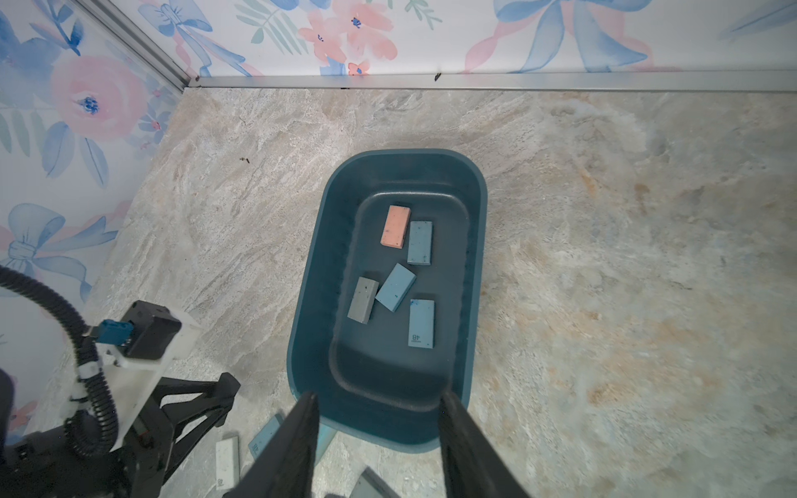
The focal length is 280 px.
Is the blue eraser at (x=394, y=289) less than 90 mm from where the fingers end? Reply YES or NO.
NO
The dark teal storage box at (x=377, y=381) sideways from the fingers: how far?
Left 4 mm
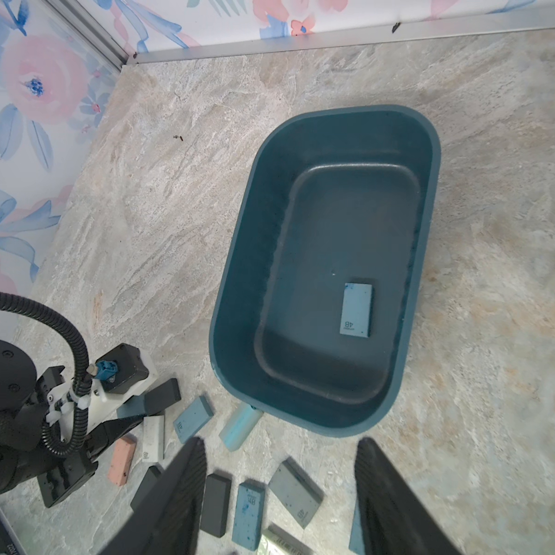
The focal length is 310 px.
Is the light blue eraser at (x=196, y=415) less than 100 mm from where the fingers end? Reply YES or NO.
NO
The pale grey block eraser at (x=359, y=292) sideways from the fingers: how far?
Right 67 mm
